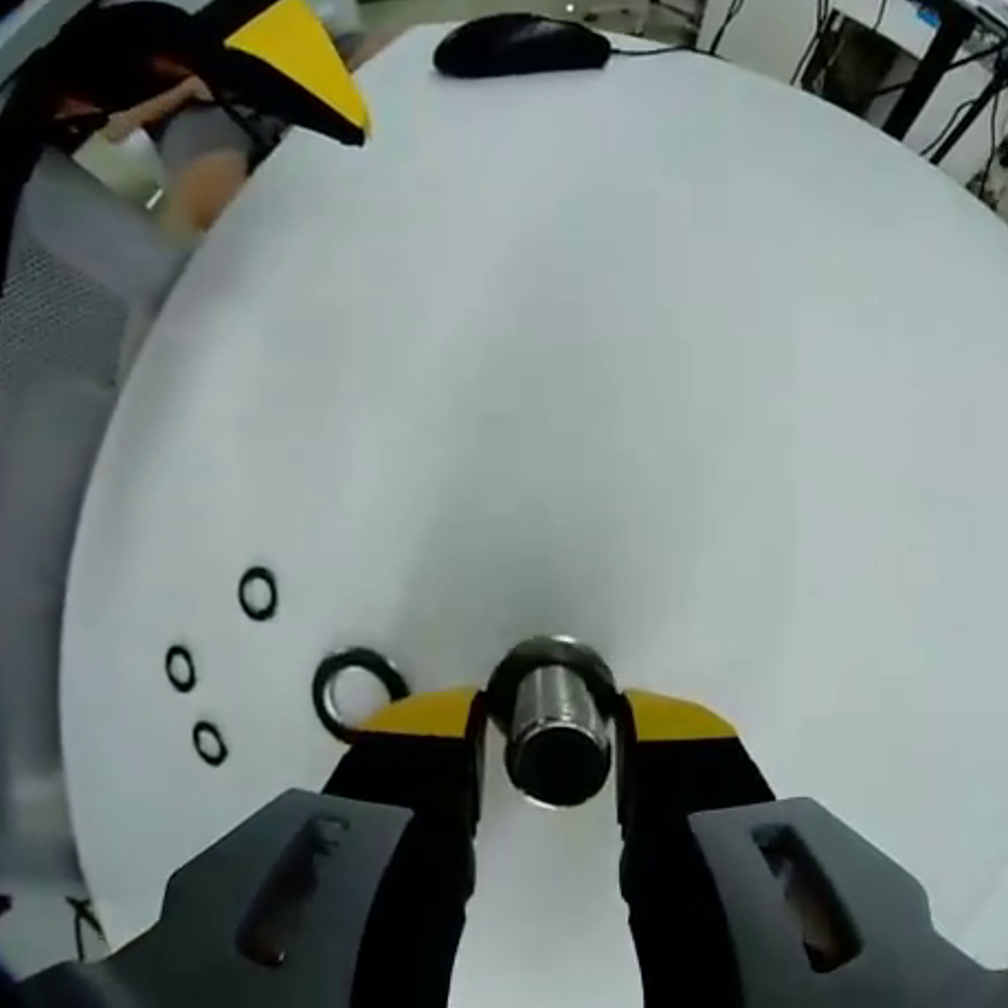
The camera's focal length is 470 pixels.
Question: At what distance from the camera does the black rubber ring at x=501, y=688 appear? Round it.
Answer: 5 inches

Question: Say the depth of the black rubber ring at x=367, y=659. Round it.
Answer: 5 inches

